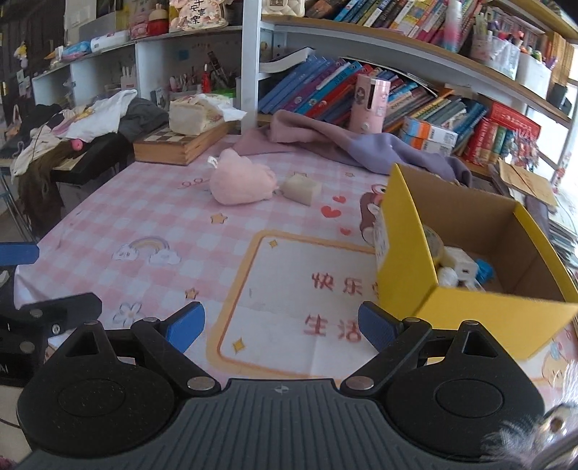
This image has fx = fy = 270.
Q1. Is the pink plush toy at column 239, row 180's center x pixel coordinate greater than the pink bottle at column 372, row 92's?
A1. No.

Q2. Turn this picture upside down. Is the pink bottle at column 372, row 92 then on the right or left of the pink plush toy?
A2. Left.

Q3. A caption banner slides in from one edge of the photo. From which edge, top or bottom, must it come to cover the pink plush toy before the pink bottle at column 372, row 92?
A3. Bottom.

